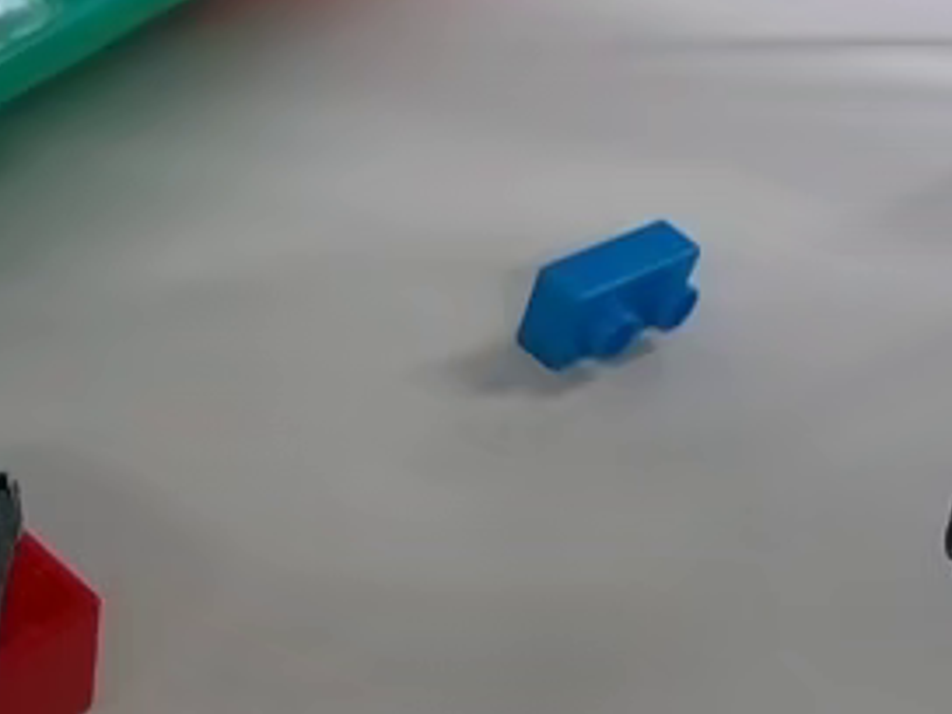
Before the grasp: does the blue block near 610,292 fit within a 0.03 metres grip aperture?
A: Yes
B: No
A
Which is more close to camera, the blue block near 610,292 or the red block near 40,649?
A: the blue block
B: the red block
B
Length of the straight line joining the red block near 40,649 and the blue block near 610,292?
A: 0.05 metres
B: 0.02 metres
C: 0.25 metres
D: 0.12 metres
D
